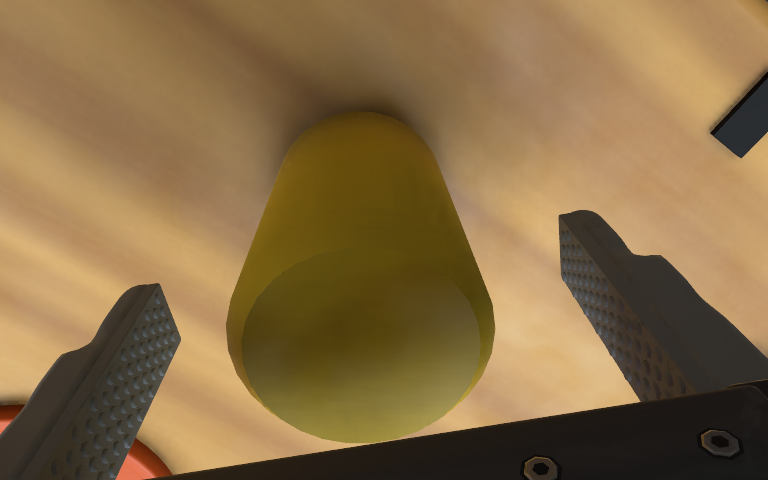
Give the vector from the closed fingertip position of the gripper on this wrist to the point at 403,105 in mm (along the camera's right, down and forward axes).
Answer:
(12, -54, 22)

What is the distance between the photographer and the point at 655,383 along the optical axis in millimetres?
109

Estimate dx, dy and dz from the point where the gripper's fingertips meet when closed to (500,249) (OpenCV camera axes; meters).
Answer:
(0.048, -0.008, 0.046)

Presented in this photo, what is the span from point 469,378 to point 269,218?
0.06 m

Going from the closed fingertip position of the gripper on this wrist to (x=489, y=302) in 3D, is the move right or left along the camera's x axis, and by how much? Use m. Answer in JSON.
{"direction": "right", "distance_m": 0.027}

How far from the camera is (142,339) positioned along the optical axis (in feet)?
0.48

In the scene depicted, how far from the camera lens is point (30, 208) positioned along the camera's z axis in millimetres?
196

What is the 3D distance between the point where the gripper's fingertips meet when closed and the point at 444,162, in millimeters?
55

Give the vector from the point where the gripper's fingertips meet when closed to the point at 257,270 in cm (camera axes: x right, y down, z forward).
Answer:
(-1.8, -0.5, -5.2)

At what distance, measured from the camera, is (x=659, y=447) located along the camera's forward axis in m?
0.07

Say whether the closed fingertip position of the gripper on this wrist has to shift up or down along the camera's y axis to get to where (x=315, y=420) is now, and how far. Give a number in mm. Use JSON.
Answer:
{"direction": "down", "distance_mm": 27}

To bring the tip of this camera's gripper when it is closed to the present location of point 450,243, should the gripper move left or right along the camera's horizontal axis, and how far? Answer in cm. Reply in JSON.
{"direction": "right", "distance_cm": 1.9}

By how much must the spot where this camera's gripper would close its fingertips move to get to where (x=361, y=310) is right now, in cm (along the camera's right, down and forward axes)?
(0.2, 0.3, -5.1)

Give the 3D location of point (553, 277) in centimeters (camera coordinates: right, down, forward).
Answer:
(6.3, 1.4, 21.6)

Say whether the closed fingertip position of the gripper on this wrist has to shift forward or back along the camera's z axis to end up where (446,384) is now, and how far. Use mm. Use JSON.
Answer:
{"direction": "back", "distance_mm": 43}

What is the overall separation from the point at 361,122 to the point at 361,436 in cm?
9.1

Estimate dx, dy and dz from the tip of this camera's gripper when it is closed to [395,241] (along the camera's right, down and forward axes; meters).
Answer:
(0.008, -0.011, -0.056)

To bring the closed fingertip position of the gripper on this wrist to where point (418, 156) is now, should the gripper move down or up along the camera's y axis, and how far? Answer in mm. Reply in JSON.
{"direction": "up", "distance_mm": 34}

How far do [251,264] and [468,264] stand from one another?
0.139ft

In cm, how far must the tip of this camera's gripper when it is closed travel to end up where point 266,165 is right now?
5.6
